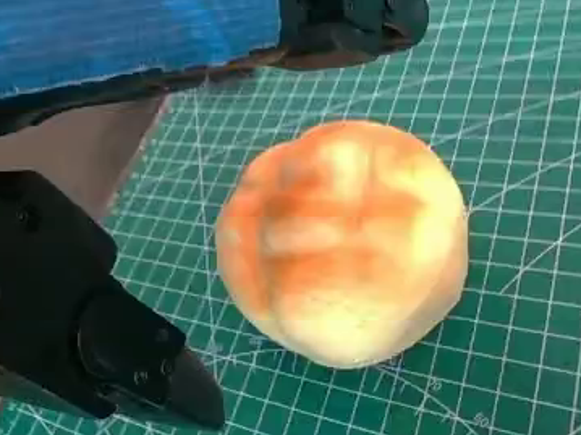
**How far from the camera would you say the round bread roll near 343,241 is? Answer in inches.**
6.7 inches

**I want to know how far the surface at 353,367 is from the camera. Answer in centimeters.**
18.9 centimeters

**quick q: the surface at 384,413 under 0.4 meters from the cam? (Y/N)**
Y

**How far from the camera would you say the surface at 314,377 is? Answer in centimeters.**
20.3 centimeters

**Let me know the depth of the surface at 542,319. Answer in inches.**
7.3 inches

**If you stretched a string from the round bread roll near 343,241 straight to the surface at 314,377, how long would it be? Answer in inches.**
2.1 inches

